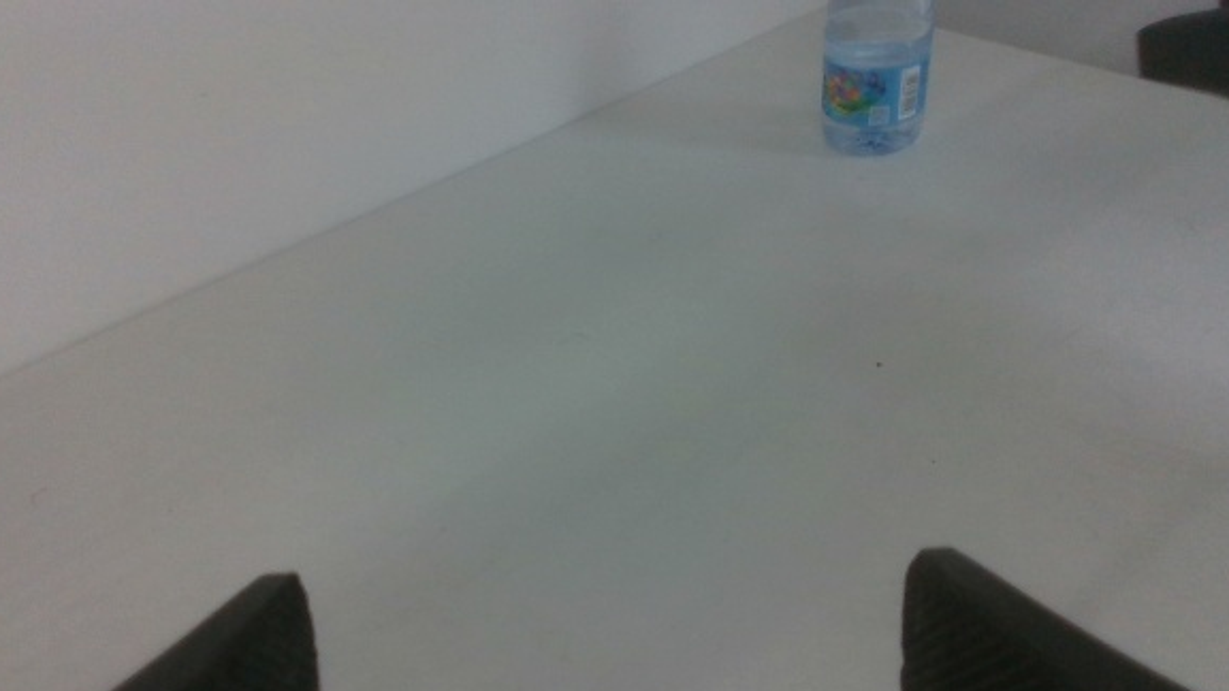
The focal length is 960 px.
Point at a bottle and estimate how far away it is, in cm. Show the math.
Location: (865, 120)
Endpoints: (825, 74), (927, 79)
Size in pixels = sqrt((927 - 825)^2 + (79 - 74)^2) = 102 px
Physical size ≈ 6.3 cm
Distance = focal length * physical size / size in pixels = 960 * 6.3 / 102 = 59.3 cm
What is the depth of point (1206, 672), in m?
0.331
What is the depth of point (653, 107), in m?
0.753
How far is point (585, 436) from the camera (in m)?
0.469
